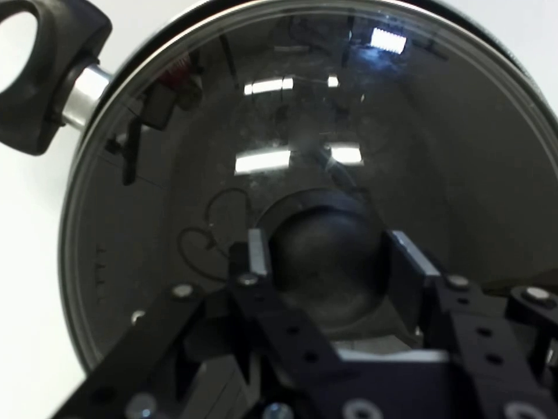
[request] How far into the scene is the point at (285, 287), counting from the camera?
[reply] 16 cm.
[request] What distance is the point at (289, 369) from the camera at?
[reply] 9 cm.
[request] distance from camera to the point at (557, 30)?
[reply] 31 cm.
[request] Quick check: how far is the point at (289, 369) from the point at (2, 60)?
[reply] 34 cm.
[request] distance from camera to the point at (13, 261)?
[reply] 32 cm.
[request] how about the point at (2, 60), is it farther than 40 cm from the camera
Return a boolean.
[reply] False
